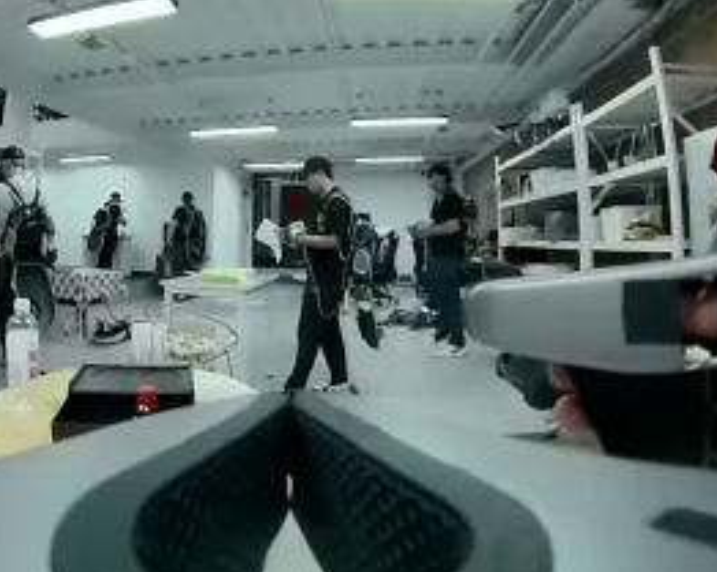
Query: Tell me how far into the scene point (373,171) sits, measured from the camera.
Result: 16.4 feet
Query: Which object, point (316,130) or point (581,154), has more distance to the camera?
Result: Point (316,130)
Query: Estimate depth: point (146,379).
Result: 2.5 feet
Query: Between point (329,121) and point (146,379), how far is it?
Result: 14.7 feet
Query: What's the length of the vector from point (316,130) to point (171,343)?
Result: 11.3 feet
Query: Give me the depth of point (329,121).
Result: 15.4 feet
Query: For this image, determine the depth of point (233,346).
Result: 7.5 feet
